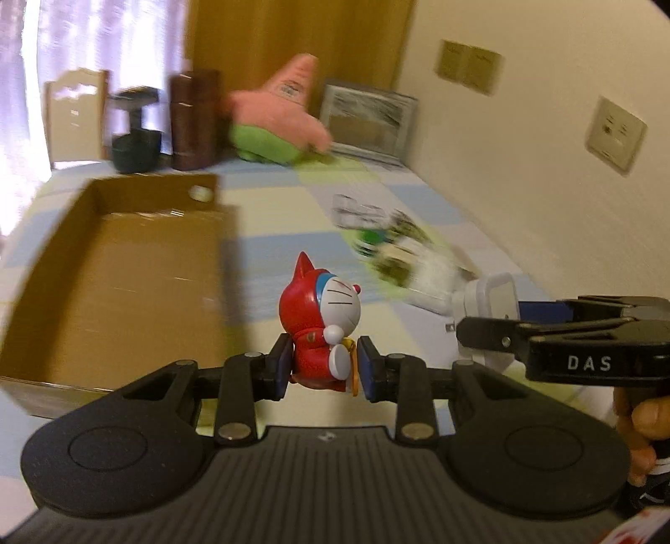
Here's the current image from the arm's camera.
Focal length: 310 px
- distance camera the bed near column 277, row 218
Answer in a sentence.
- In this image, the depth of the bed near column 277, row 218 is roughly 46.8cm.
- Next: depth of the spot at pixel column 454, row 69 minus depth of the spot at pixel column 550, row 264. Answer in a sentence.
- The depth gap between the spot at pixel column 550, row 264 and the farther spot at pixel column 454, row 69 is 9.7cm.
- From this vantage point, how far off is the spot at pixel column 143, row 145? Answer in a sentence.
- The spot at pixel column 143, row 145 sits 48.8cm from the camera.
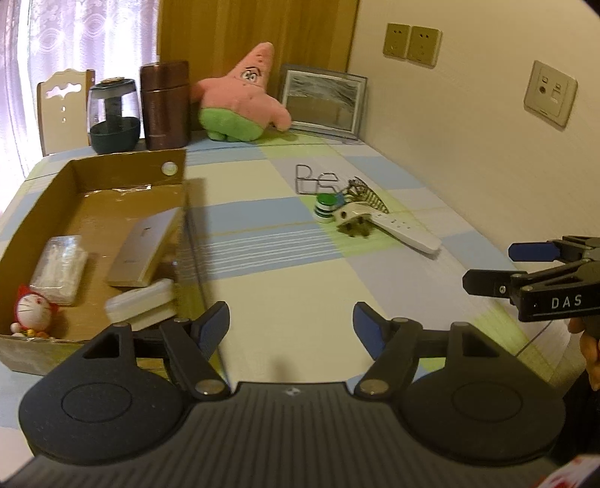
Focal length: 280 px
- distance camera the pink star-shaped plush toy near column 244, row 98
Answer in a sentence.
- In this image, the depth of the pink star-shaped plush toy near column 244, row 98 is roughly 52.3cm.
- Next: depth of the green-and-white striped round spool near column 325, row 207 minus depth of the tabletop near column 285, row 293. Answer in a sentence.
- The depth gap between the tabletop near column 285, row 293 and the farther green-and-white striped round spool near column 325, row 207 is 9.0cm.
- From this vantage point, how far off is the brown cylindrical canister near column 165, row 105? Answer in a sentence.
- The brown cylindrical canister near column 165, row 105 sits 48.8cm from the camera.
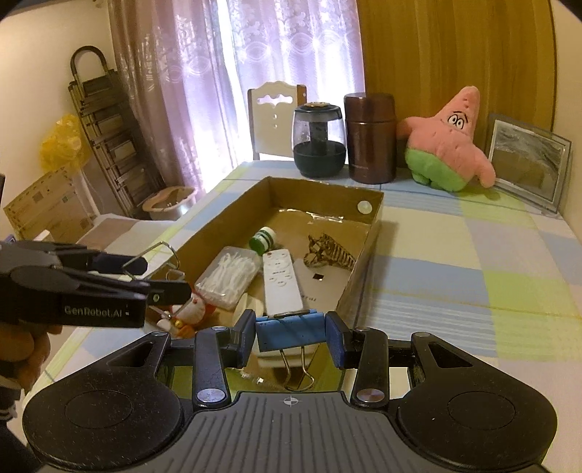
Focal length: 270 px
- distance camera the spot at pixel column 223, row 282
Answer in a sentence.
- In this image, the depth of the spot at pixel column 223, row 282 is roughly 33.5cm.
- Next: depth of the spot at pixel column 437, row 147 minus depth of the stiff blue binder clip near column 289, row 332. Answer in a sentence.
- The depth gap between the stiff blue binder clip near column 289, row 332 and the farther spot at pixel column 437, row 147 is 32.0cm.
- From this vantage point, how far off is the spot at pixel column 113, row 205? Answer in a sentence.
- The spot at pixel column 113, row 205 sits 169.7cm from the camera.
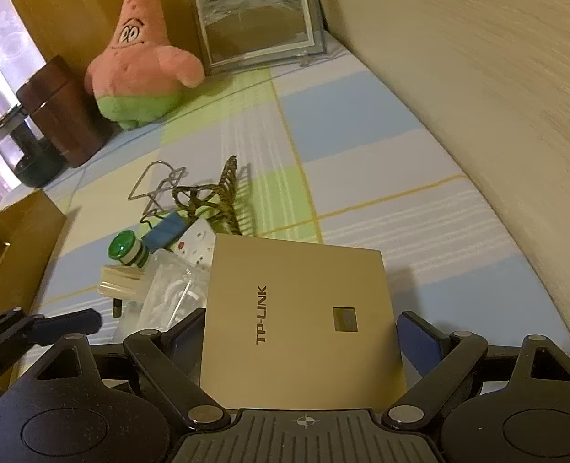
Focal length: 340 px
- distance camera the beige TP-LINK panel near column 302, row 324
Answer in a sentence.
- In this image, the depth of the beige TP-LINK panel near column 302, row 324 is roughly 12.9cm.
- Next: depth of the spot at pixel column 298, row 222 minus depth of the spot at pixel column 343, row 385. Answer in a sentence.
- The depth gap between the spot at pixel column 343, row 385 and the farther spot at pixel column 298, row 222 is 14.1cm.
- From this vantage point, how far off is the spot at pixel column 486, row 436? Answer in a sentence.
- The spot at pixel column 486, row 436 sits 4.5cm from the camera.
